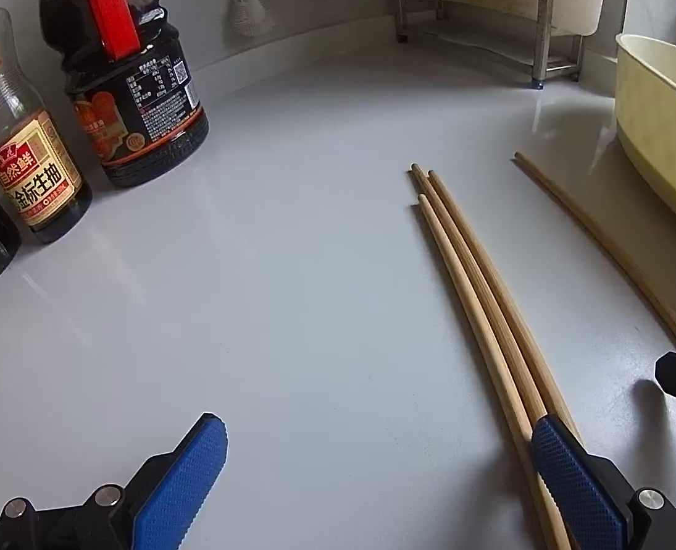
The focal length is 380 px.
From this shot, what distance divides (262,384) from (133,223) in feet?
0.555

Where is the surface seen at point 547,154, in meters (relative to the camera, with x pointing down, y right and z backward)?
(-0.084, 0.137, -0.216)

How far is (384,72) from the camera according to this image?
0.345 meters

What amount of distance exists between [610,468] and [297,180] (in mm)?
216

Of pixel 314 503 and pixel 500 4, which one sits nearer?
pixel 314 503

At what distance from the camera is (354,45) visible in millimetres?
410

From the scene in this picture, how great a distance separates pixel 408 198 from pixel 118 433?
0.613ft

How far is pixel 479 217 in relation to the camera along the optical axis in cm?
18.5

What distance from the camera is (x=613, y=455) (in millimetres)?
97

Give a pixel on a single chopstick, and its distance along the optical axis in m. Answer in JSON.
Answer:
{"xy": [594, 232], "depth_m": 0.165}

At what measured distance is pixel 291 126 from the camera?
28.5cm

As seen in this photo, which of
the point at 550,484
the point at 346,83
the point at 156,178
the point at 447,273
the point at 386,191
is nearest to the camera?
the point at 550,484

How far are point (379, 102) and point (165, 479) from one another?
11.86 inches

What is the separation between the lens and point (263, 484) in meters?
0.116

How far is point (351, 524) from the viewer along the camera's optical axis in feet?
0.337

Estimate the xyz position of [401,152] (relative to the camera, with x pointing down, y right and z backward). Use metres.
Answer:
(-0.080, 0.040, -0.235)

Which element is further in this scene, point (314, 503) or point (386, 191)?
point (386, 191)

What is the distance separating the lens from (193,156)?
0.285m
